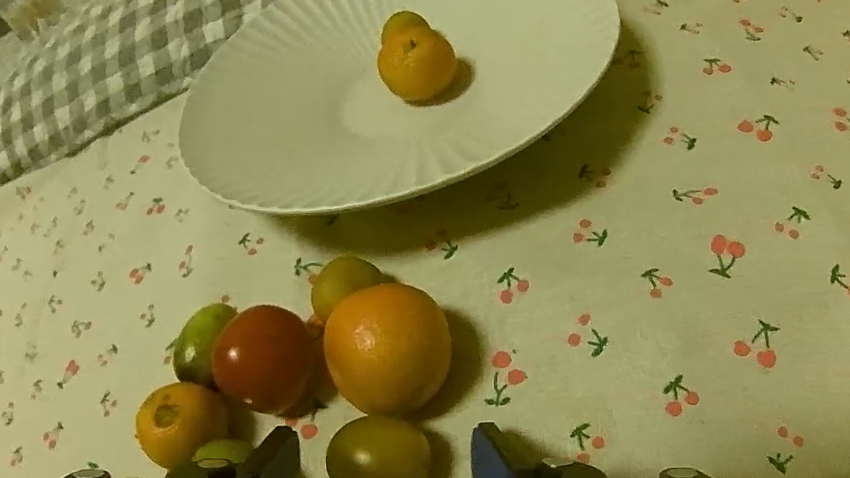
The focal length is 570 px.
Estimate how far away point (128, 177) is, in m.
0.35
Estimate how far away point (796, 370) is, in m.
0.14
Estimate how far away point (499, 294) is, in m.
0.20
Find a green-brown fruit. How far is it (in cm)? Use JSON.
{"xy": [379, 461], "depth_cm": 16.1}
